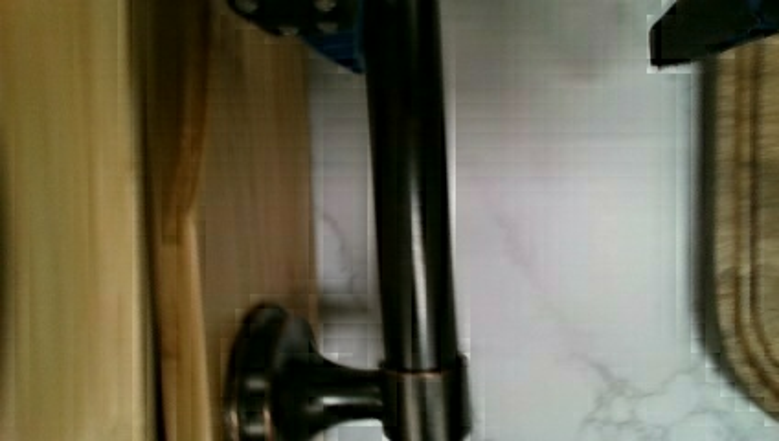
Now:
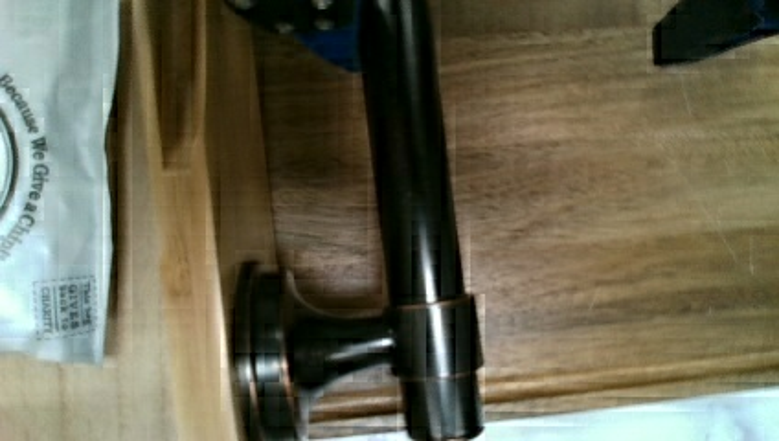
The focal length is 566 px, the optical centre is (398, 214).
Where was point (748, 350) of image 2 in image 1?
out of view
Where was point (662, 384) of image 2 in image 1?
out of view
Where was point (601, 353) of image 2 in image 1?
out of view
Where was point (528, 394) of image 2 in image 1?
out of view
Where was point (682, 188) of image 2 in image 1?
out of view
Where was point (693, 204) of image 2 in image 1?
out of view
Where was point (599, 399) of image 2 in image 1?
out of view
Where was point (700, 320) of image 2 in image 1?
out of view
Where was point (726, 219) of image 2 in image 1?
out of view
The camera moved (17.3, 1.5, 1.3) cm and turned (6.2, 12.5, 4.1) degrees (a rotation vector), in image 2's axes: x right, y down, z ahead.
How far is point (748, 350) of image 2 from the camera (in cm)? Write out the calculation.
In image 1: out of view, so can't triangulate
Estimated depth ≈ 23.2 cm
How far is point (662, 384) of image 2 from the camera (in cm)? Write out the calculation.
In image 1: out of view, so can't triangulate
Estimated depth ≈ 22.8 cm
